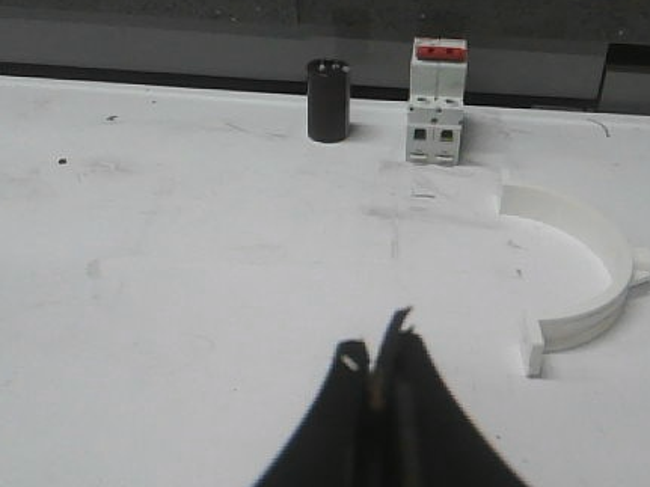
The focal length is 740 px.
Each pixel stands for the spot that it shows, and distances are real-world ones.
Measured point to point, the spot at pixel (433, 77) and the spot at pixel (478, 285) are 149 mm apart.
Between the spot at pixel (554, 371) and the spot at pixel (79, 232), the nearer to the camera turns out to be the spot at pixel (554, 371).
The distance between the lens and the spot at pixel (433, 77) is 463 mm.
